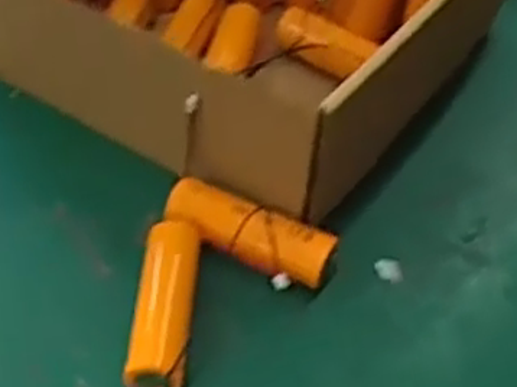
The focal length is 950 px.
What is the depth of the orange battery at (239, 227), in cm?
39.4
